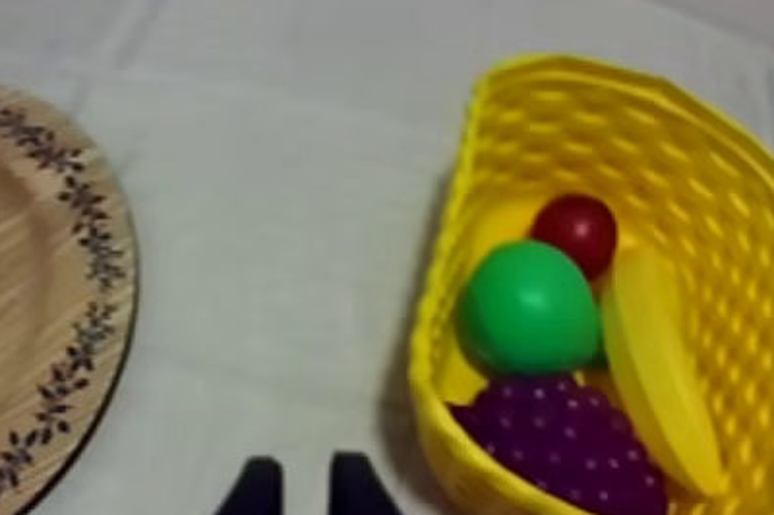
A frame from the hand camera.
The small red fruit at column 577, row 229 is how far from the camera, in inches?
14.1 in
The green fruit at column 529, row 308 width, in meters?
0.063 m
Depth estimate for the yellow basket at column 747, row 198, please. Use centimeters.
33.5 cm
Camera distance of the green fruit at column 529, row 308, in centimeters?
32.5 cm
